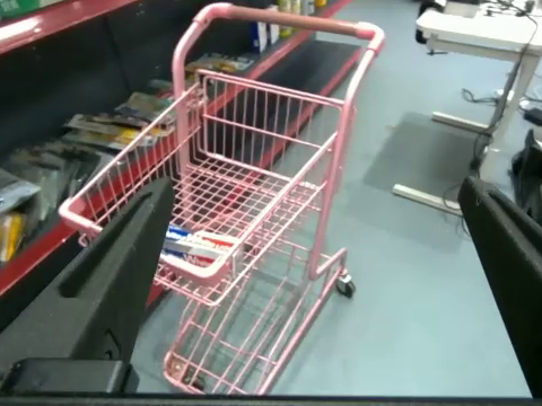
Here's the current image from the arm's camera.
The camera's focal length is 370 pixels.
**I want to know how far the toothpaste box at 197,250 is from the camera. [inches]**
24.8

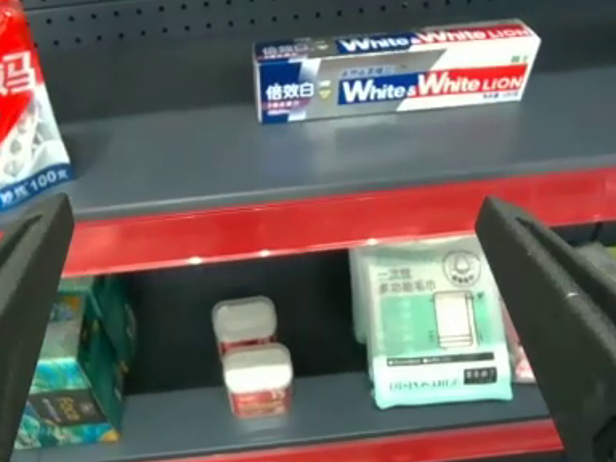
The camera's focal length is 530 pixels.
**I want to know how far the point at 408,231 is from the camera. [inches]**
15.5

